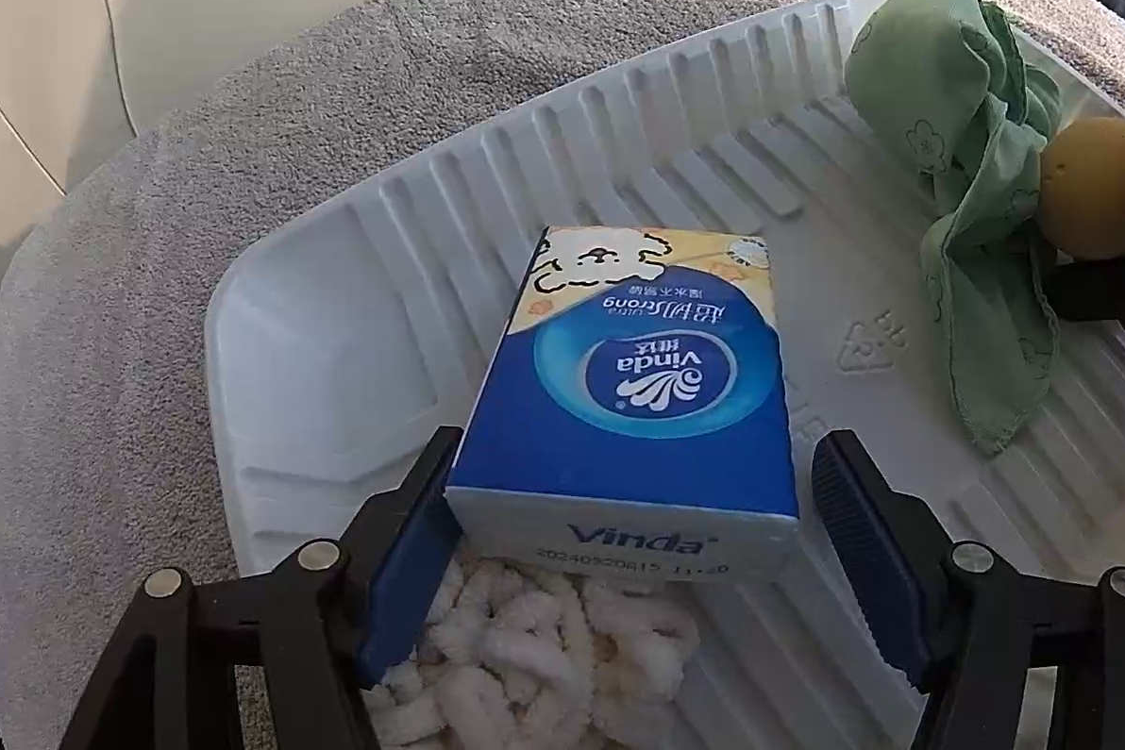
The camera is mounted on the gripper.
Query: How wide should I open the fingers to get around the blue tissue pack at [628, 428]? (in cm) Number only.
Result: 5.0
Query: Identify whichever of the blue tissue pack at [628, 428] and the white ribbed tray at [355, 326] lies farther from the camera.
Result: white ribbed tray
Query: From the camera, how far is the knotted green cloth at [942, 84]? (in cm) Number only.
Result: 11.6
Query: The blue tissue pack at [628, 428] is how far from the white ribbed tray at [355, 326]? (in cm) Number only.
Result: 10.1
